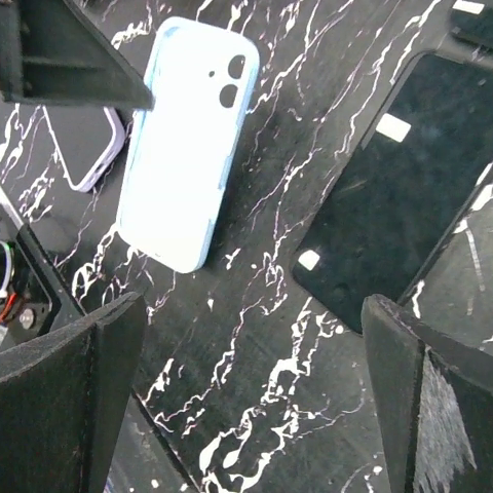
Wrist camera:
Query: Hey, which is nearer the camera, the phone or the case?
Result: phone
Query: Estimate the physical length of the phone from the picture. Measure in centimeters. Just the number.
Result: 14.5
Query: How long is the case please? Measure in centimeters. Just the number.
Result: 15.4
